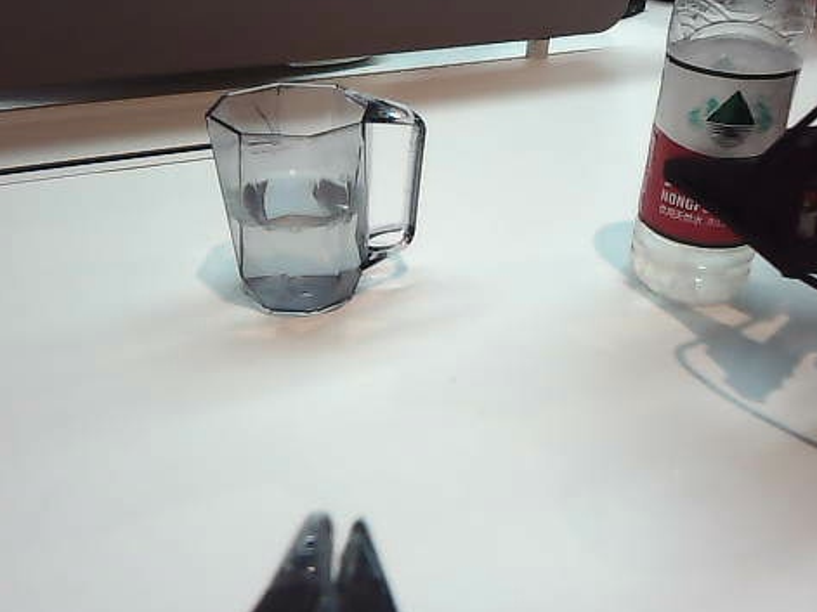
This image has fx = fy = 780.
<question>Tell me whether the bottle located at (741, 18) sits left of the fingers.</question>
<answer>no</answer>
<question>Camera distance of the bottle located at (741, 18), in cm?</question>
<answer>approximately 36.4 centimetres</answer>
